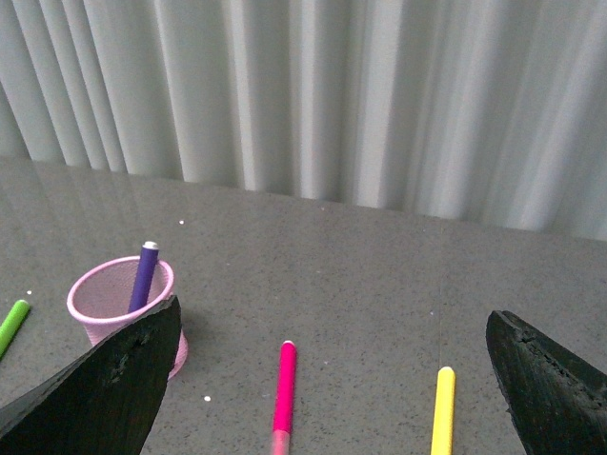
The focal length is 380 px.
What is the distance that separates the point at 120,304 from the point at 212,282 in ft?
0.41

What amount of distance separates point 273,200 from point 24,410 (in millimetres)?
638

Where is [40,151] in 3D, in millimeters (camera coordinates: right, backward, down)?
(-599, -858, -173)

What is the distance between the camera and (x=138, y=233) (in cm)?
59.3

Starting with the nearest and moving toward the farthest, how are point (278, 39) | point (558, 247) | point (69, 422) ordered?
1. point (69, 422)
2. point (558, 247)
3. point (278, 39)

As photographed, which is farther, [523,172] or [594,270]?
[523,172]

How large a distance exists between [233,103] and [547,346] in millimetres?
693

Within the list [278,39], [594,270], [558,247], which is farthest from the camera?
[278,39]

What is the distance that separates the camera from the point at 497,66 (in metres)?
0.53

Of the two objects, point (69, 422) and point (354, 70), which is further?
point (354, 70)

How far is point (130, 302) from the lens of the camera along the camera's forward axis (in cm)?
35.7

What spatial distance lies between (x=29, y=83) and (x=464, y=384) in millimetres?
935

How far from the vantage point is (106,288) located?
1.219 ft

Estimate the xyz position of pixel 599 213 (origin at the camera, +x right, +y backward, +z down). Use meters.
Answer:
(0.456, -0.578, -0.021)

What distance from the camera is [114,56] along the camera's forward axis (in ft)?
2.18

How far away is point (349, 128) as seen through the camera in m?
0.65

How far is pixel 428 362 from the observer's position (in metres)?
0.38

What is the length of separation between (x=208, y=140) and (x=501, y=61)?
0.50 metres

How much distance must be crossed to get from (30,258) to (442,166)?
64.0 centimetres

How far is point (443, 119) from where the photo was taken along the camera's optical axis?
1.948 feet

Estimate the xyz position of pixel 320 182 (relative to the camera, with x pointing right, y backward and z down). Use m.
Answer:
(0.031, -0.685, -0.081)

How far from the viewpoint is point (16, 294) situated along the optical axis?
1.551 feet

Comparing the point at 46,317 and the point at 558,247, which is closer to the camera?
the point at 46,317
